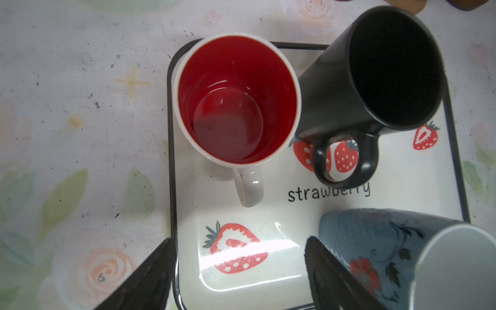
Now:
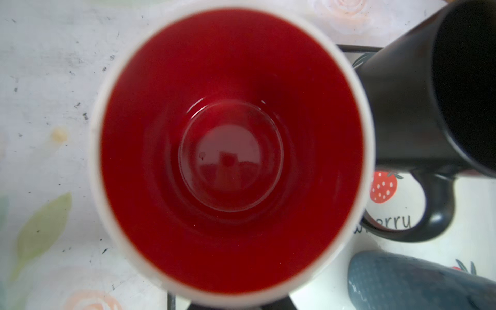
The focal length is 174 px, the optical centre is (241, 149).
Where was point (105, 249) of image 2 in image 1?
[117, 214]
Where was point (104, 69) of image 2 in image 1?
[111, 66]
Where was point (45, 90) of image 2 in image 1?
[62, 84]
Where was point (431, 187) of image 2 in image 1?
[362, 143]
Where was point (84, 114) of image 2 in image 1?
[96, 103]
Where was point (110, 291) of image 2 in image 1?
[123, 248]
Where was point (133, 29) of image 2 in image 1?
[136, 32]
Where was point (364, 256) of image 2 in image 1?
[331, 213]
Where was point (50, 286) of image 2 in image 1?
[72, 245]
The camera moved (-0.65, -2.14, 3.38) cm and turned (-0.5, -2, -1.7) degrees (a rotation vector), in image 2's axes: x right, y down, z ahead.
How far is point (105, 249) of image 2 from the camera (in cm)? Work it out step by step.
In image 1: (117, 214)
Lens distortion: small, but non-square pixels can throw off triangulation
Depth ≈ 14.1 cm
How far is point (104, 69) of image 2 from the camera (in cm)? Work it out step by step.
In image 1: (111, 66)
Lens distortion: small, but non-square pixels can throw off triangulation
Depth ≈ 15.2 cm
